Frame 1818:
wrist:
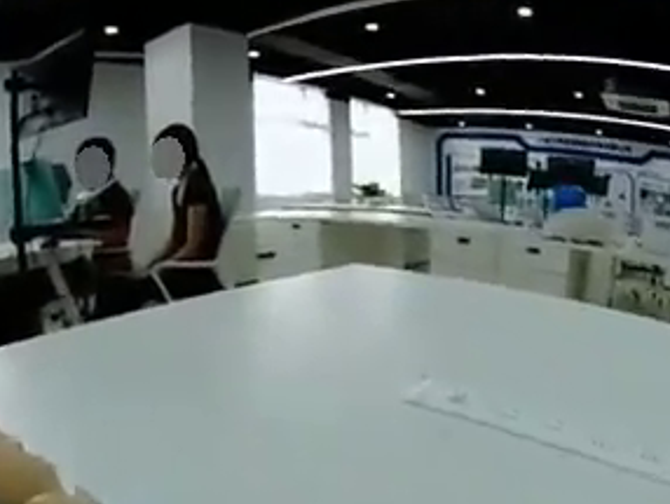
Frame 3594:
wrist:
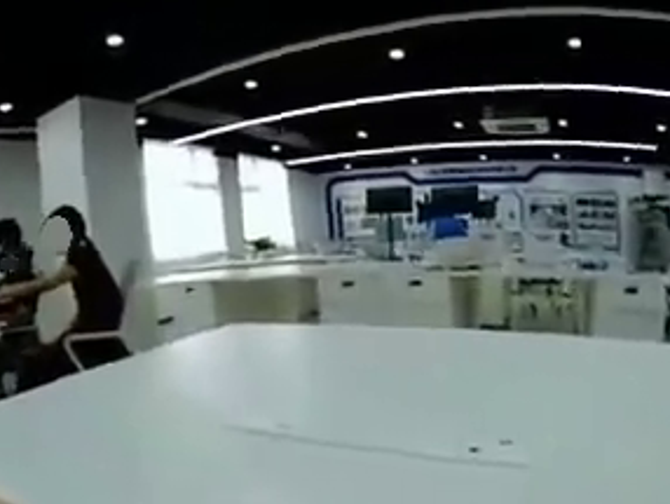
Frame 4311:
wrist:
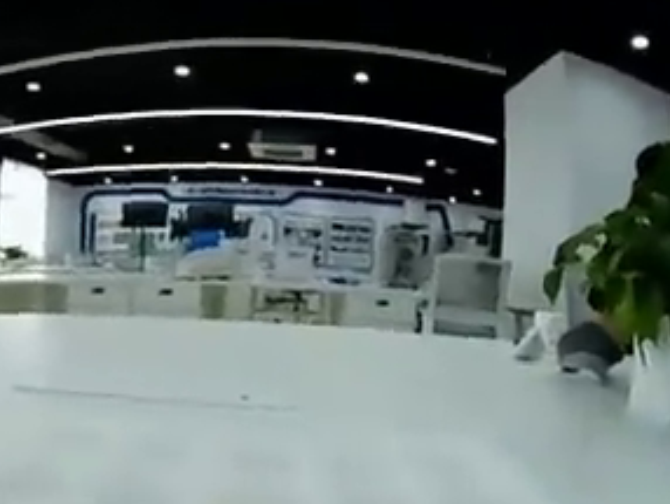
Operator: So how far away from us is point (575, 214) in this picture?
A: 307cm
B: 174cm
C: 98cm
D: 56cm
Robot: A
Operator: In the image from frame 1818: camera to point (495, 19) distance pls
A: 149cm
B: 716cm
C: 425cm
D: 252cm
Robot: C
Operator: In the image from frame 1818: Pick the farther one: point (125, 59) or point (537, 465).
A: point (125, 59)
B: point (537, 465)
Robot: A
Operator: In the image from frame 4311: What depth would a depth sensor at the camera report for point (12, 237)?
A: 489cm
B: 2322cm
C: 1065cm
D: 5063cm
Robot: A
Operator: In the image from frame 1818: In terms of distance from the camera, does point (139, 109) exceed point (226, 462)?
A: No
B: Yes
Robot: B
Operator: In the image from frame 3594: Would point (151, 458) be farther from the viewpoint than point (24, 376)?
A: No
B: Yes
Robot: A
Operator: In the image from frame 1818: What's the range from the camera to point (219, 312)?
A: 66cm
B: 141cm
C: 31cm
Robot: A
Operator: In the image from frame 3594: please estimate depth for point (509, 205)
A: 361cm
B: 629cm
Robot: B
